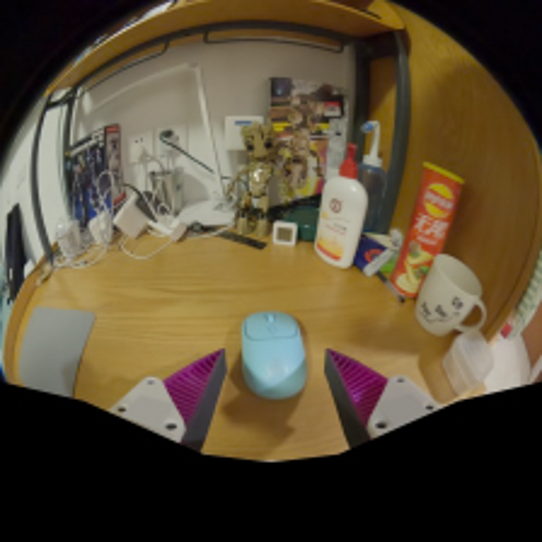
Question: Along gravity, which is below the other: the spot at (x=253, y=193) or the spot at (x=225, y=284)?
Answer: the spot at (x=225, y=284)

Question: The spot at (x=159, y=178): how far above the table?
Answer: 12.0 cm

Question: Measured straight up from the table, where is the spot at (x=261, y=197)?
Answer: 7.3 cm

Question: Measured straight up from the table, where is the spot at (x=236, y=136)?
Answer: 19.9 cm

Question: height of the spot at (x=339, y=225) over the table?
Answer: 7.8 cm

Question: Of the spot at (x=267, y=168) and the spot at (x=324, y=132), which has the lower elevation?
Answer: the spot at (x=267, y=168)

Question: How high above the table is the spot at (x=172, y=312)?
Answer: 0.0 cm

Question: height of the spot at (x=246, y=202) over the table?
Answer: 6.4 cm

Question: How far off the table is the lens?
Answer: 20.8 cm

